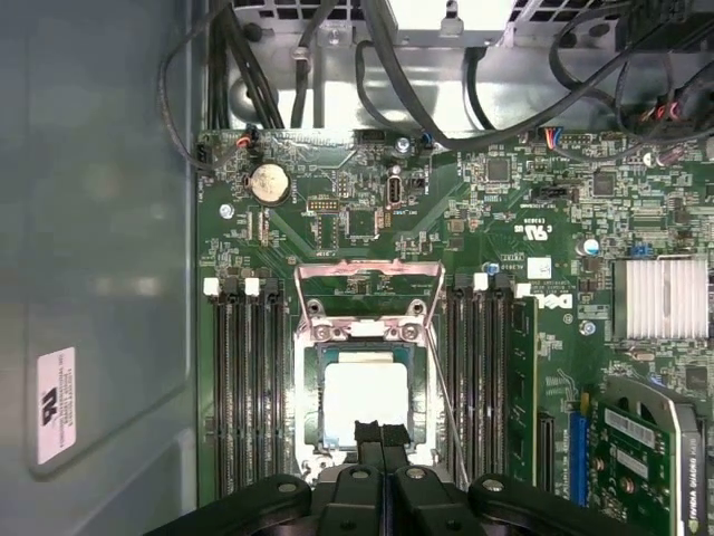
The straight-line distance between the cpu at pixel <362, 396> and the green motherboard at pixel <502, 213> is 4.9 in.
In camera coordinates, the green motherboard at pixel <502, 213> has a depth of 9.5 in.
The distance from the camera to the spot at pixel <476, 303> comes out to 9.3 in.
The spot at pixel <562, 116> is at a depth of 9.9 in.
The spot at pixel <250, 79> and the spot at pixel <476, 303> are 7.0 in apart.
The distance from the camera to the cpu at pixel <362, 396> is 9.2 in.
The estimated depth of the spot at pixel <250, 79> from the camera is 9.8 in.
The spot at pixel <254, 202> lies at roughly 9.4 in from the camera.
